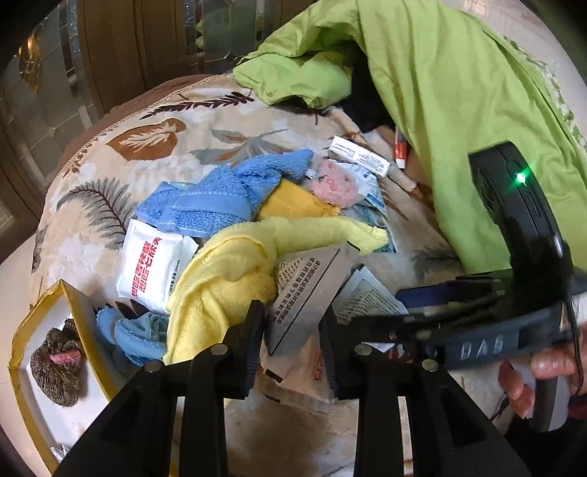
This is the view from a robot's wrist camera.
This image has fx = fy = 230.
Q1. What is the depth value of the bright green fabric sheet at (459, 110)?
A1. 17.6cm.

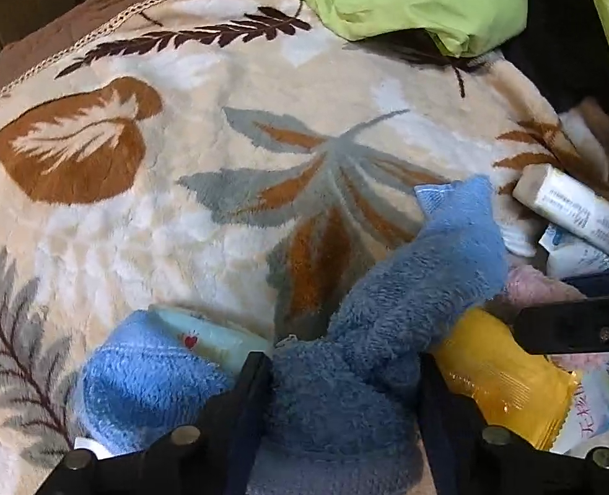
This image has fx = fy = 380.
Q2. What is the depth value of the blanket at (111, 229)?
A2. 17.8cm.

